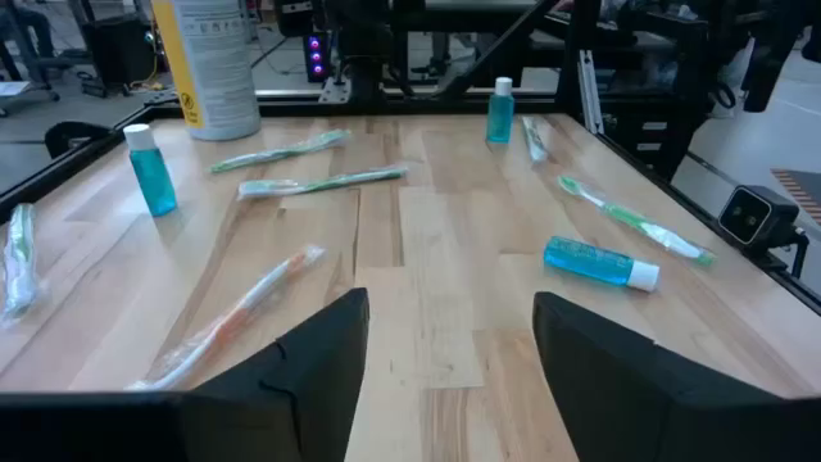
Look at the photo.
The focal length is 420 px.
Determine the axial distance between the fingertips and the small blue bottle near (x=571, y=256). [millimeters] 227 mm
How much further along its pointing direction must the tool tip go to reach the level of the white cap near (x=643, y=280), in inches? 8.0 in
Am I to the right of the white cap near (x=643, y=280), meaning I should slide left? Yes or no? no
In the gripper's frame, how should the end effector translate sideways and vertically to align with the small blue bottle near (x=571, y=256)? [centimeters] right 12.2 cm, down 8.0 cm
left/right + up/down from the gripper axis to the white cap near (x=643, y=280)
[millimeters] right 173 mm, down 92 mm
